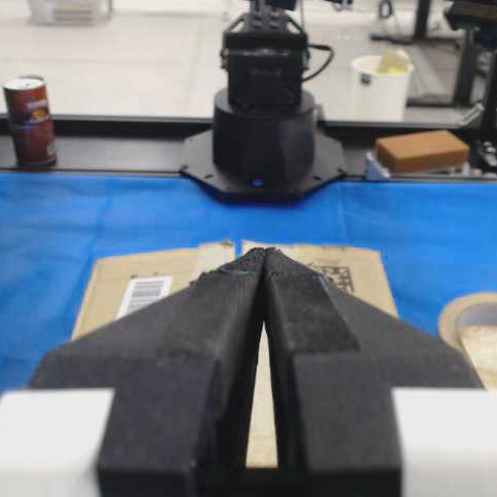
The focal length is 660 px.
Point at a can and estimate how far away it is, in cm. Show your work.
Pixel: (31, 119)
Endpoints: (23, 77), (38, 167)
Span in pixels = sqrt((38 - 23)^2 + (167 - 77)^2) = 91 px
Physical span: about 11.2 cm
Distance = focal length * physical span / span in pixels = 660 * 11.2 / 91 = 81.2 cm
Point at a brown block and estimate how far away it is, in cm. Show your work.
Pixel: (423, 151)
Endpoints: (377, 156), (468, 147)
Span in pixels = sqrt((468 - 377)^2 + (156 - 147)^2) = 91 px
Physical span: about 11.2 cm
Distance = focal length * physical span / span in pixels = 660 * 11.2 / 91 = 81.2 cm
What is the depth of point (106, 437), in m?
0.063
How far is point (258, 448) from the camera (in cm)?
32.2
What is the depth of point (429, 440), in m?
0.063
